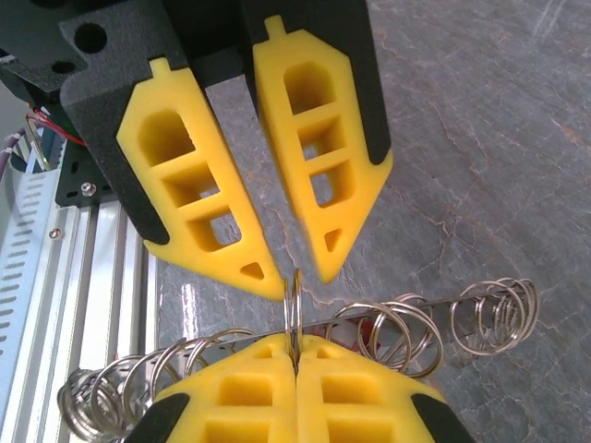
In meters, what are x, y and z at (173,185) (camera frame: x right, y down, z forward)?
(-0.030, -0.008, 0.086)

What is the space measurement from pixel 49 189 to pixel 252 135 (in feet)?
0.700

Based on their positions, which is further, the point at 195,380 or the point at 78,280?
the point at 78,280

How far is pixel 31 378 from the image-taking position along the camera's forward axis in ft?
0.882

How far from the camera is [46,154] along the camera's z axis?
38.9cm

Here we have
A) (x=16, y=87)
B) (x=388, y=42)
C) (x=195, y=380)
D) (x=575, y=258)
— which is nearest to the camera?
(x=195, y=380)

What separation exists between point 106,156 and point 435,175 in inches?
11.86

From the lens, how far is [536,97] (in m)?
0.366

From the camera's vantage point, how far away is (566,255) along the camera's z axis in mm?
279

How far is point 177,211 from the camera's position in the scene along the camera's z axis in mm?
84

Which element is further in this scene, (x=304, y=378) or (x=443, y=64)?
(x=443, y=64)

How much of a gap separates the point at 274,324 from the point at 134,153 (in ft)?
0.711

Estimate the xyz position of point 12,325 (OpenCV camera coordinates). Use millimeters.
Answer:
(-234, 87, 292)

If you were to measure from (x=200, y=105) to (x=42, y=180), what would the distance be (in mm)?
381

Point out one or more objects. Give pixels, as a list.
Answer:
- chain-like grey metal keyring [489, 313]

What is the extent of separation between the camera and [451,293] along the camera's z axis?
0.892ft

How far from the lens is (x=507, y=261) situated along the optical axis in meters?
0.280

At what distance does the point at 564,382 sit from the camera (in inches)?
9.26
